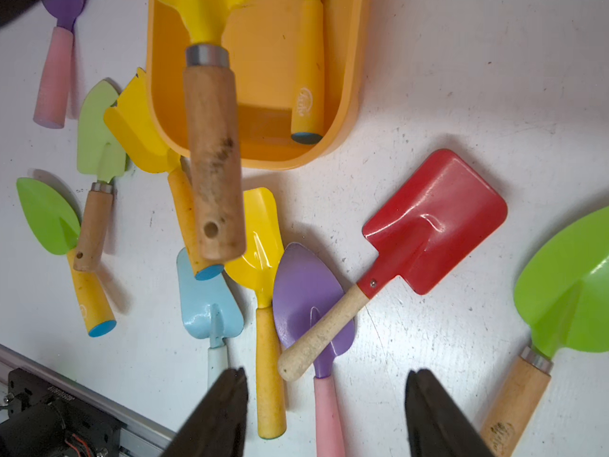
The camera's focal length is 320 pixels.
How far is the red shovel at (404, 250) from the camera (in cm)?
23.2
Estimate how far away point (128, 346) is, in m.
0.363
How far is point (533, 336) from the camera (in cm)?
22.5
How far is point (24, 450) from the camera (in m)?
0.363
